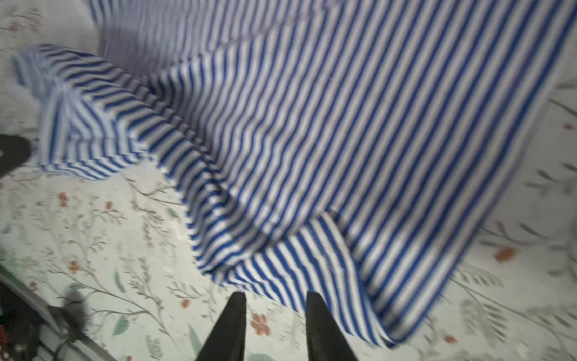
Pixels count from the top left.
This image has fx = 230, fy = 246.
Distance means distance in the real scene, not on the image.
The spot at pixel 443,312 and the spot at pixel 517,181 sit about 8.8cm from each other.
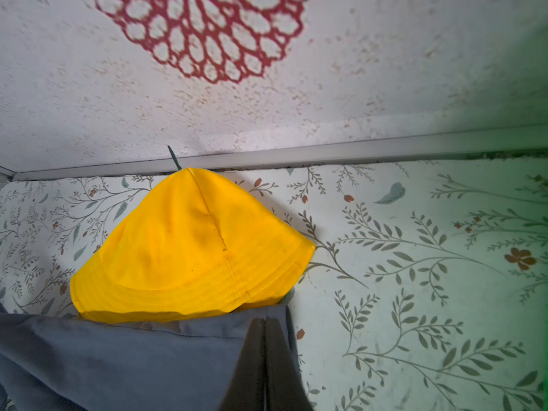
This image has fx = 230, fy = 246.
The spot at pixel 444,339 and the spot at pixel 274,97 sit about 24.2cm from each other.
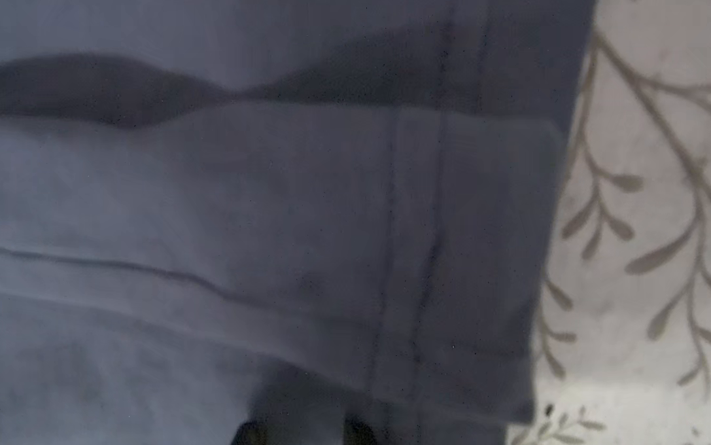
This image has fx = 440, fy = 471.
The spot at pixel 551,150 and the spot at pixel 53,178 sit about 9.2cm from each other.
